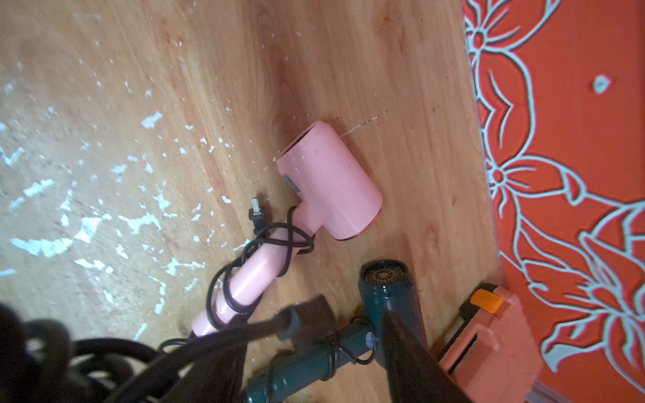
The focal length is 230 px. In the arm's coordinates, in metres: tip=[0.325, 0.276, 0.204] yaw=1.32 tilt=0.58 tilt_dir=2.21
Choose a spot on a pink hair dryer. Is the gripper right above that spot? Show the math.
Pink hair dryer: at (319, 167)
Where the gripper would land: (261, 243)
Offset right in the picture ≈ 0.050 m
Offset up in the picture ≈ 0.075 m
Picture right, in the arm's axes = (cos(yaw), sin(yaw)) = (cos(1.32), sin(1.32)) = (0.248, 0.969)
Picture up, in the arm's axes = (-sin(yaw), cos(yaw)) = (-0.969, 0.248)
Move = offset right × picture right + offset up × picture up = 0.050 × (0.248, 0.969) + 0.075 × (-0.969, 0.248) = (-0.060, 0.067) m
Target = tip + move = (0.325, 0.276) + (-0.060, 0.067) = (0.265, 0.343) m
Length of the move = √((-0.060)² + 0.067²) = 0.090 m
Lined up (within 0.02 m)? 0.090 ≥ 0.02, so no
